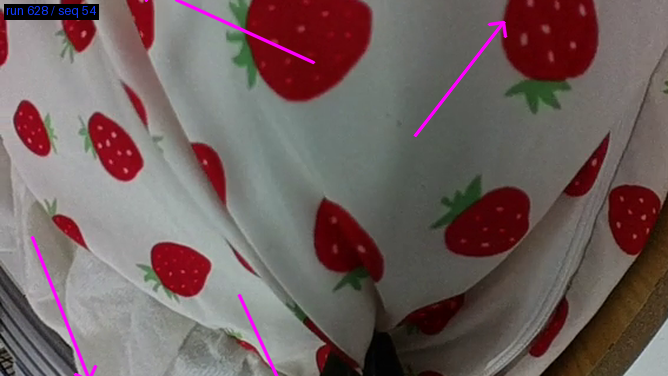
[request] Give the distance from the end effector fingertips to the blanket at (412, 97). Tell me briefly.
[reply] 6.4 centimeters, roughly.
